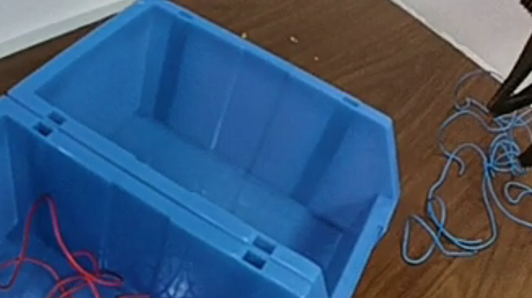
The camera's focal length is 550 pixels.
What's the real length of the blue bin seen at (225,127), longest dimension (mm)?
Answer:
245 millimeters
